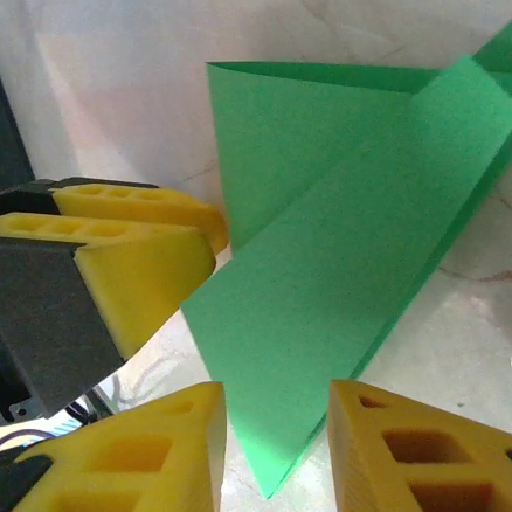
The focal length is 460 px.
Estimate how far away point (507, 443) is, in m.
0.065
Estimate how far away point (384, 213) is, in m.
0.096
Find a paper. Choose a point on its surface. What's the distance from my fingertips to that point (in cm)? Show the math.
Where the fingertips would meet: at (275, 406), depth ≈ 9.3 cm
Paper: at (358, 167), depth ≈ 9.5 cm
Forward = object depth - fingertip depth = 9.5 - 9.3 = 0.2 cm
Right of the fingertips ≈ 1.7 cm
Down from the fingertips ≈ -4.9 cm
Straight-line distance = sqrt(forward^2 + right^2 + down^2) = sqrt(0.2^2 + 1.7^2 + (-4.9)^2) = 5.2 cm
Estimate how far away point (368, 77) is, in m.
0.098
